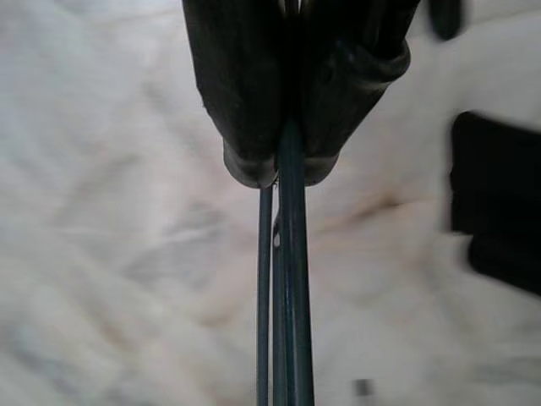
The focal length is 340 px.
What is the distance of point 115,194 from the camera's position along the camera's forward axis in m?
0.77

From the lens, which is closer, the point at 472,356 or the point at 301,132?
the point at 301,132

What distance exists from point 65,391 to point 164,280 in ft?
1.32

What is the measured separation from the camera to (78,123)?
0.78m

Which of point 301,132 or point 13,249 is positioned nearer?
point 301,132

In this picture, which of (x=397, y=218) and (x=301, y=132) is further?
(x=397, y=218)

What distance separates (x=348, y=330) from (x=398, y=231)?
0.27 metres

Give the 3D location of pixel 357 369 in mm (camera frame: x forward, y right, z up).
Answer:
(836, 218, -402)

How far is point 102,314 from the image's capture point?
80.0 centimetres

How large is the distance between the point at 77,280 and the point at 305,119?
87.8 centimetres

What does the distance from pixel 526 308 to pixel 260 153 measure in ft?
3.24

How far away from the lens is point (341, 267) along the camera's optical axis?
778 mm

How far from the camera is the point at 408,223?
2.495 ft

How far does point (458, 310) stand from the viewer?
0.80 metres

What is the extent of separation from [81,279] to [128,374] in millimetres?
265

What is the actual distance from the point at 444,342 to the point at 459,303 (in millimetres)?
108

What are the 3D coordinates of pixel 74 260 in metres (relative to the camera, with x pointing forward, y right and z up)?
(0.785, -0.458, -0.124)

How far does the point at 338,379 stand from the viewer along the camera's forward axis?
84.3 centimetres

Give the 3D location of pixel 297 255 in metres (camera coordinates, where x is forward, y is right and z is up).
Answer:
(0.063, 0.005, -0.009)

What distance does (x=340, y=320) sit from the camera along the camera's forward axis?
80.5 cm

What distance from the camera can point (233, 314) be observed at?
79.4 centimetres
